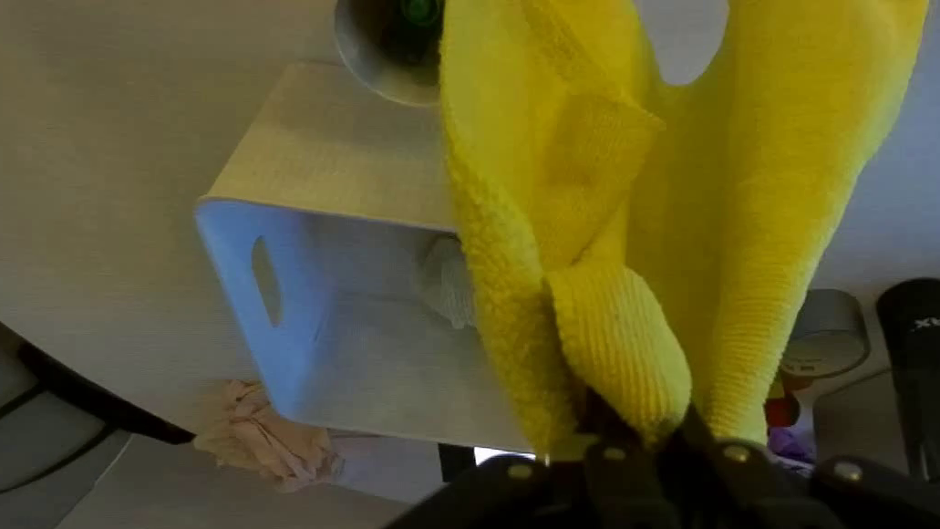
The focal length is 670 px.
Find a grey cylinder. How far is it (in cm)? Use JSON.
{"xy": [827, 332], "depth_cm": 64.3}
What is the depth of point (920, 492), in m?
0.11
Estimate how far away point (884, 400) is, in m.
0.68
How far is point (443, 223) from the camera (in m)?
0.40
